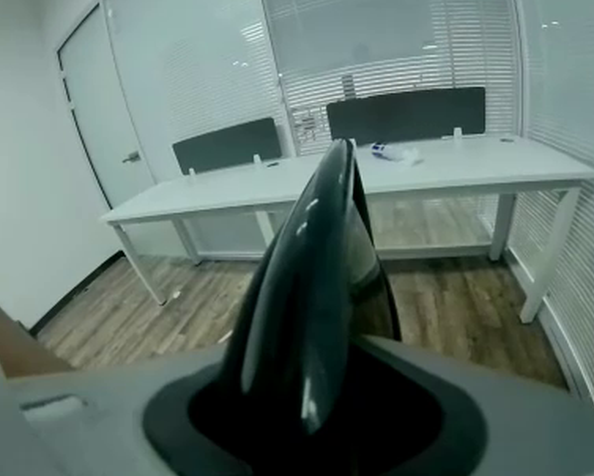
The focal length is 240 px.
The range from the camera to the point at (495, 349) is 30.9 inches.
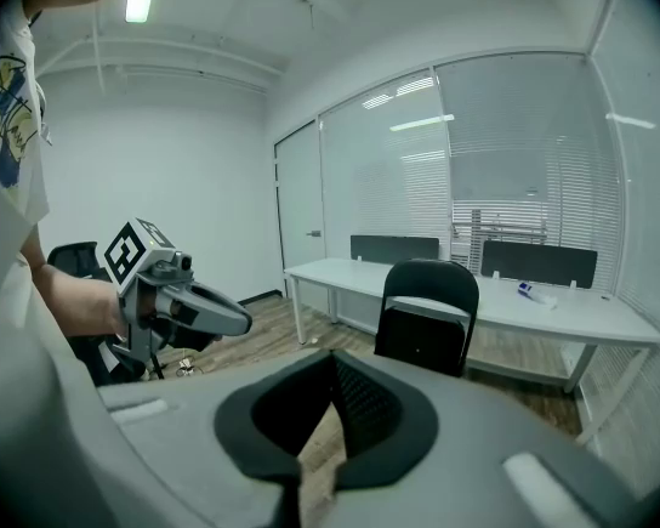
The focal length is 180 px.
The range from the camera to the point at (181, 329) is 7.6 inches.
